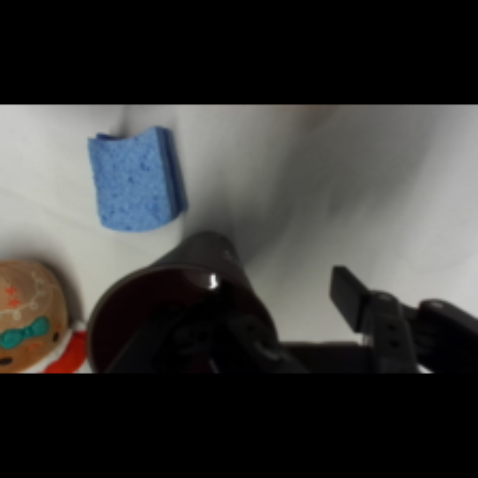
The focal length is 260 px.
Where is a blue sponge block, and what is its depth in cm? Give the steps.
Position in the image: (135, 178)
Opposite edges: (130, 136), (146, 231)
Size in the image = sqrt((146 - 130)^2 + (231 - 136)^2) = 96 px
Real size: about 6.9 cm
Depth = focal length * real size / size in the image = 260 * 6.9 / 96 = 18.7 cm
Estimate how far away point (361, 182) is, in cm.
22.1
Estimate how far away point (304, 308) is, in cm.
26.2
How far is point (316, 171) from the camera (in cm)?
22.0
